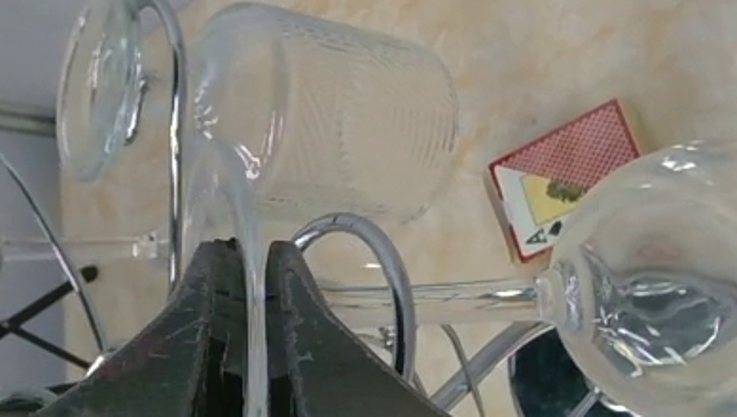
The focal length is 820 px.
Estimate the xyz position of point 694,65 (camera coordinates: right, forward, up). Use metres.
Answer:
(0.176, 0.462, 0.079)

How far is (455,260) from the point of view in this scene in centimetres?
56.1

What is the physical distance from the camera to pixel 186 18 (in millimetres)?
807

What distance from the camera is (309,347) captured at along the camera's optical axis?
9.5 centimetres

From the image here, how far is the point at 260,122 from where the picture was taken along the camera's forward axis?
222mm

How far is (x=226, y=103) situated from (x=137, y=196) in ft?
2.154

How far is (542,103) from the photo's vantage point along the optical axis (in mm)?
524

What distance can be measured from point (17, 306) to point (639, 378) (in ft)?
2.966

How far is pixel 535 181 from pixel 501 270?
0.219ft

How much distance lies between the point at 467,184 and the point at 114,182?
18.46 inches

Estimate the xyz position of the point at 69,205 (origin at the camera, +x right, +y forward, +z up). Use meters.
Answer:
(-0.358, 0.949, 0.003)

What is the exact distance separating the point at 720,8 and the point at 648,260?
32.5cm

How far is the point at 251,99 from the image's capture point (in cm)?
22.2

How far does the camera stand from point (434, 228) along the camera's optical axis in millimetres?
574

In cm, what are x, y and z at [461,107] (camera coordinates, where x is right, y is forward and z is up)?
(6.2, 56.6, 7.0)

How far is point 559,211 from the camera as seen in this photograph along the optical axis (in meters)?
0.488

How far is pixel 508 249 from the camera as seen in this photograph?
534mm
